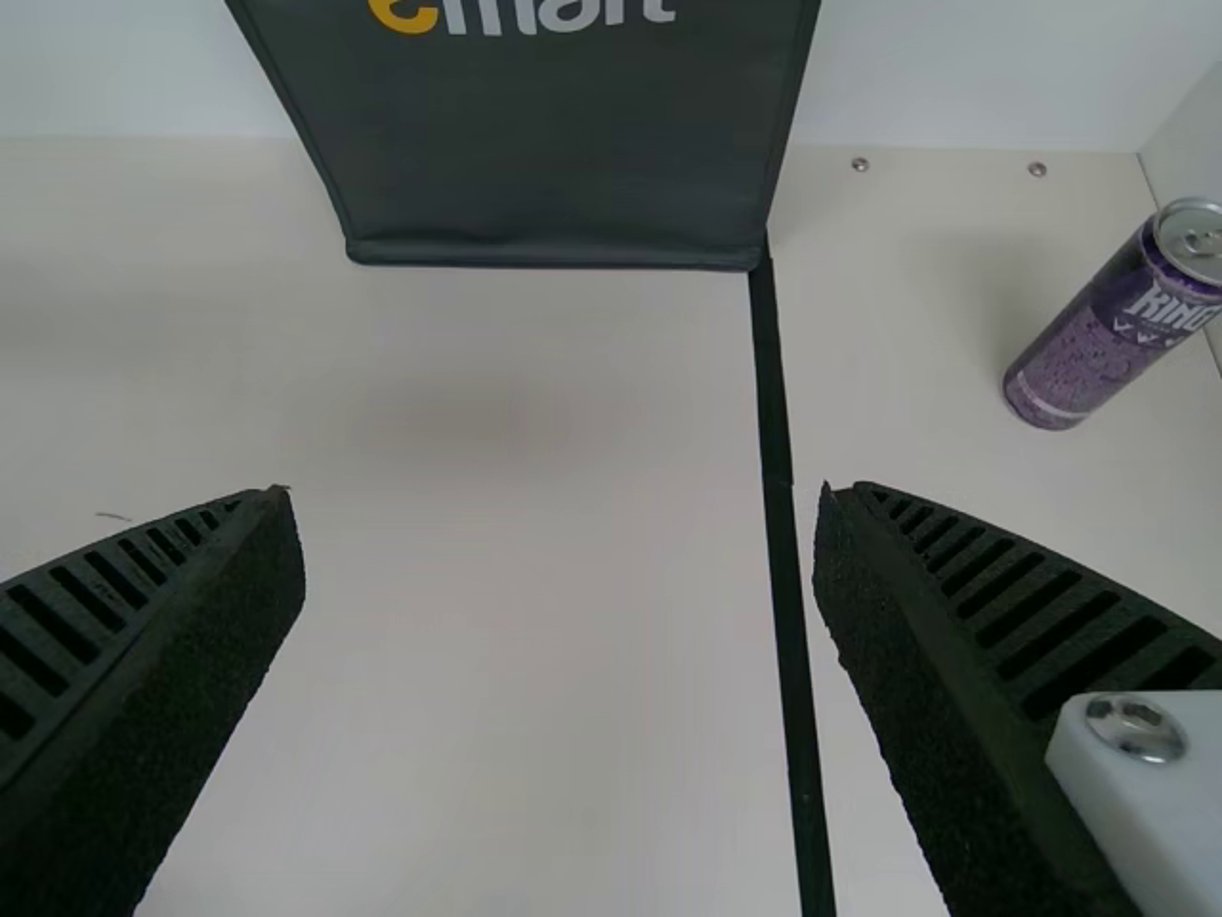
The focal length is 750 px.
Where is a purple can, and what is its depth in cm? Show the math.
Position in the image: (1156, 295)
Opposite edges: (1091, 283), (1163, 354)
Apparent span = √((1163 − 1091)² + (354 − 283)²) = 101 px
True span ≈ 5.3 cm
Distance from the camera = focal length × true span / apparent span = 750 × 5.3 / 101 = 39.4 cm
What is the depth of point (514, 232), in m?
0.522
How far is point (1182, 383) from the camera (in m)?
0.511
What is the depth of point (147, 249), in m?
0.543
